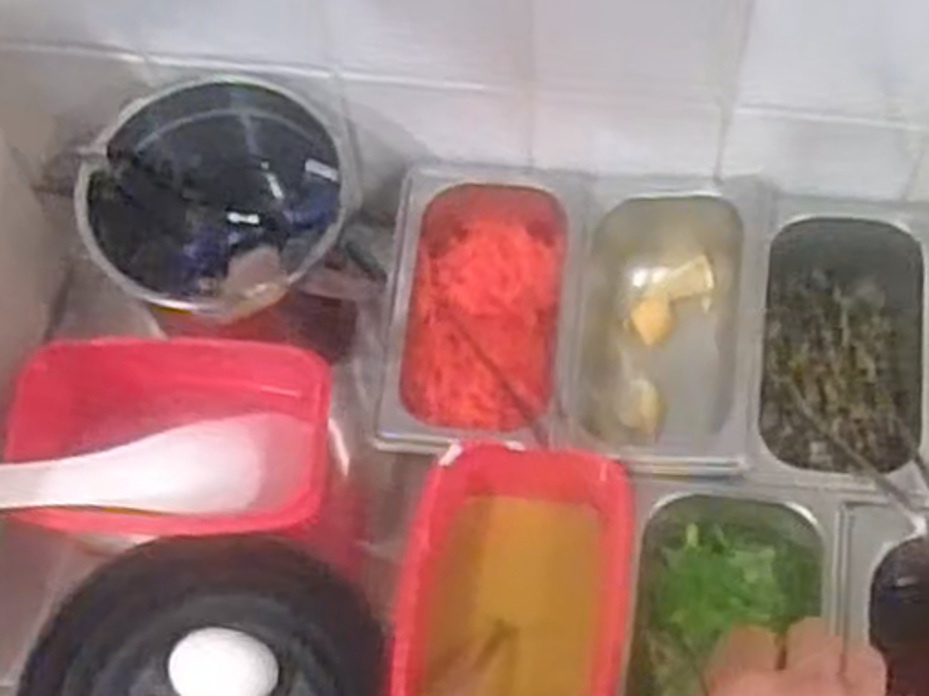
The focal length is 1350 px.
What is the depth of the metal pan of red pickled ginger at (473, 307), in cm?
73.2
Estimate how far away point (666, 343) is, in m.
0.69
